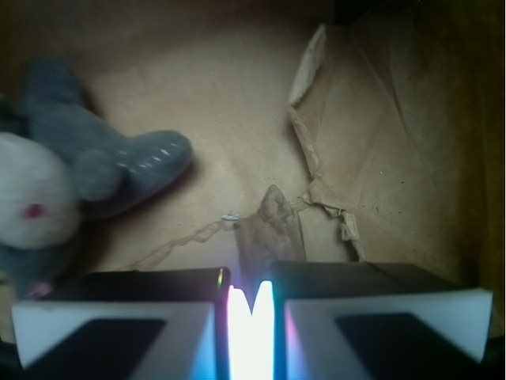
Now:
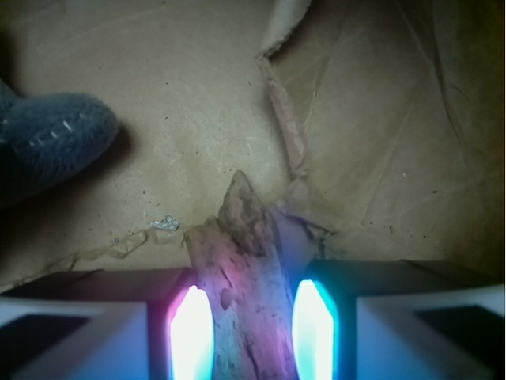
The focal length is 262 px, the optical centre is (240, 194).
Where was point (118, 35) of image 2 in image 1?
[184, 91]
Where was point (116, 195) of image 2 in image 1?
[195, 200]
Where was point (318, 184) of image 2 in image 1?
[327, 182]
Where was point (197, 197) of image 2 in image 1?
[249, 197]
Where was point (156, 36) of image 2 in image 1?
[210, 91]
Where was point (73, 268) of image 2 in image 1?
[171, 253]
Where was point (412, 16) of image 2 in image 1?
[376, 68]
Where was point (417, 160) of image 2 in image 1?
[389, 162]
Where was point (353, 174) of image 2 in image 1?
[348, 174]
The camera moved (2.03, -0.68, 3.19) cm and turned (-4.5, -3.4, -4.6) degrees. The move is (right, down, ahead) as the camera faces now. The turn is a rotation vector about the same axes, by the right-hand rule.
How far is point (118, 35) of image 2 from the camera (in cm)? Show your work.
Same point in image 1: (184, 91)
Lens distortion: too large to triangulate
Estimated depth ≈ 6.7 cm
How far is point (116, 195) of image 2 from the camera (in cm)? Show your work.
Same point in image 1: (195, 200)
Lens distortion: small
With the camera's turn undone = (195, 200) rotated by (4.5, 3.4, 4.6) degrees = (211, 176)
Disparity in x = 211 − 116 = 95 px
Pixels from centre = 211 − 240 = -29 px
Depth = (focal length × move right − pixels from centre × move ahead) ÷ disparity = (262 × 2.03 − (-29) × 3.19) ÷ 95 = (531.86 − (-92.51)) ÷ 95 = 624.37 ÷ 95 = 6.6 cm
